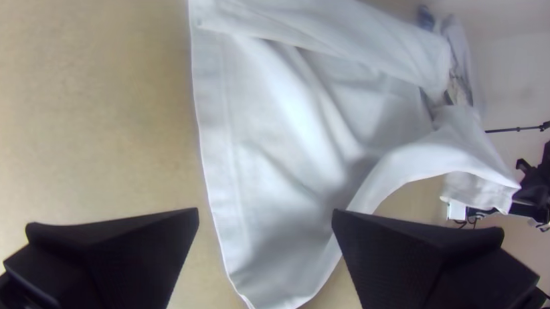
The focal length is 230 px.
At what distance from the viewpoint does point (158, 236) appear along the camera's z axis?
0.069 metres

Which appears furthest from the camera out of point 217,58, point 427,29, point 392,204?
point 427,29

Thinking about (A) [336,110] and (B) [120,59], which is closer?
(B) [120,59]

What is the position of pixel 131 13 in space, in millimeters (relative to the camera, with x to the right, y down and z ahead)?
(-109, -110, 128)

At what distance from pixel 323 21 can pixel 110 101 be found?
0.225 meters

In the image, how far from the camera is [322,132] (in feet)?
0.722

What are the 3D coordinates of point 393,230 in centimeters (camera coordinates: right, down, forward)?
(3.8, 2.4, 6.3)

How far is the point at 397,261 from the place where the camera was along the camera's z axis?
5.9cm

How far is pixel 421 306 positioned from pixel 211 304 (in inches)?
6.29

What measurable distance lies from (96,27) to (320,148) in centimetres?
22.3

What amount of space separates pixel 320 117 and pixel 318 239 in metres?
0.119

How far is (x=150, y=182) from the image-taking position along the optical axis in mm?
136

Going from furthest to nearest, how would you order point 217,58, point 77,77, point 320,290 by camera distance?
point 320,290, point 217,58, point 77,77

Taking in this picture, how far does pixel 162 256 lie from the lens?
0.071 metres

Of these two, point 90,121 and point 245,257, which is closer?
point 90,121

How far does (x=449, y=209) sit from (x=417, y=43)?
0.458m

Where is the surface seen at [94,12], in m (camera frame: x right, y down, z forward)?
(-0.137, -0.110, 0.110)

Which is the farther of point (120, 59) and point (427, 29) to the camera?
point (427, 29)

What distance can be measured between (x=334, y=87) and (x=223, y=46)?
0.414 feet

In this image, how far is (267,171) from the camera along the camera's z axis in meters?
0.185

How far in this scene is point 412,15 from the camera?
0.471 meters

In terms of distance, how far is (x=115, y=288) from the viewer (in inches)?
1.68

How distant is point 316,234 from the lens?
211 millimetres
